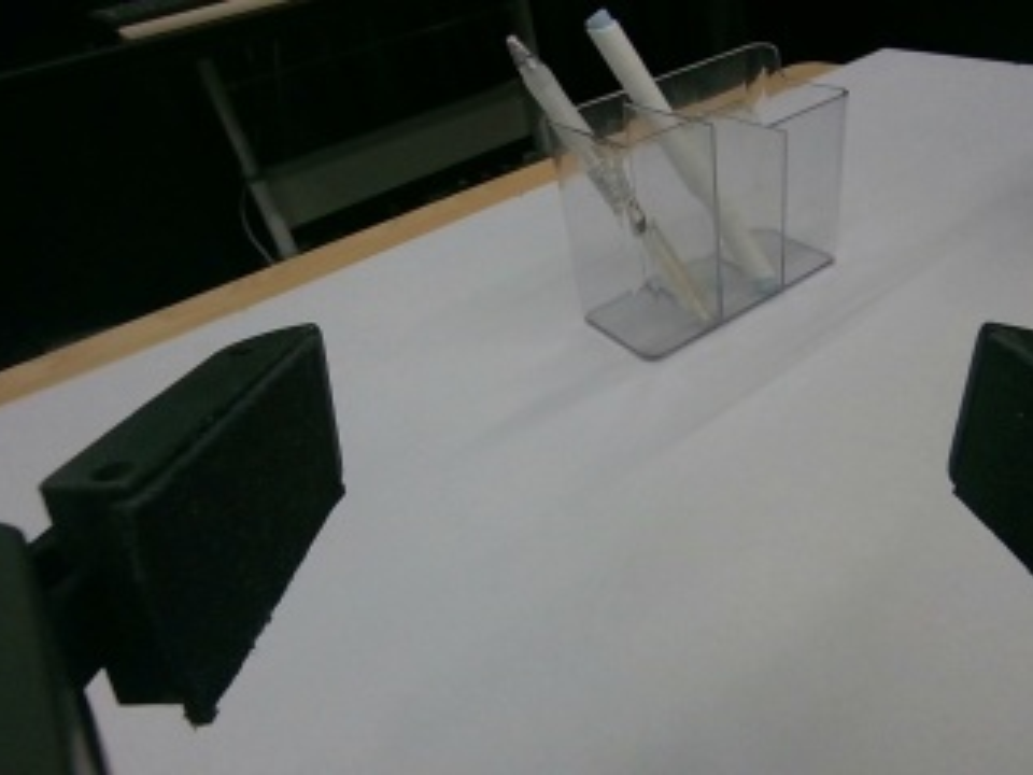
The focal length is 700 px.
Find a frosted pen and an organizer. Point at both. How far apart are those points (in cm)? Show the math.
Frosted pen: at (618, 53), depth ~ 30.0 cm
Organizer: at (698, 185), depth ~ 28.8 cm
Gap in the image plane ~ 6.9 cm
Depth gap = 30.0 - 28.8 = 1.2 cm
Distance = sqrt(gap in the image plane**2 + depth gap**2) = sqrt(6.9**2 + 1.2**2) = 7.0 cm
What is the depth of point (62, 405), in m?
0.373
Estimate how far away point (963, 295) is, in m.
0.326
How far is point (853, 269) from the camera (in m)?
0.361
